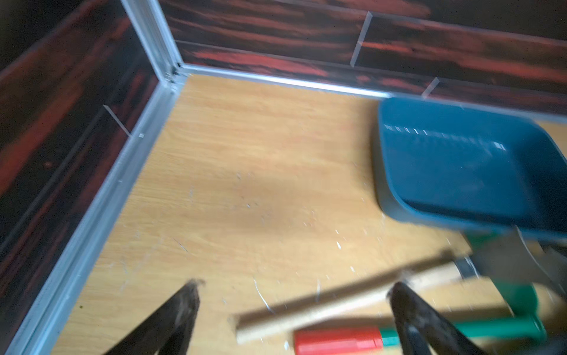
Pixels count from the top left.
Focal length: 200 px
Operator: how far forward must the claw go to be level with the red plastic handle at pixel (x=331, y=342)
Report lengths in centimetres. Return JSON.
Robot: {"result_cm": 7.9}
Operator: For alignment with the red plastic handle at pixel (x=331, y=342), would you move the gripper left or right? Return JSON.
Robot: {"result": "right"}
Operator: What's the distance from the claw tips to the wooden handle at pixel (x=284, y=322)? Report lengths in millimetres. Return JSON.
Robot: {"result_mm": 220}
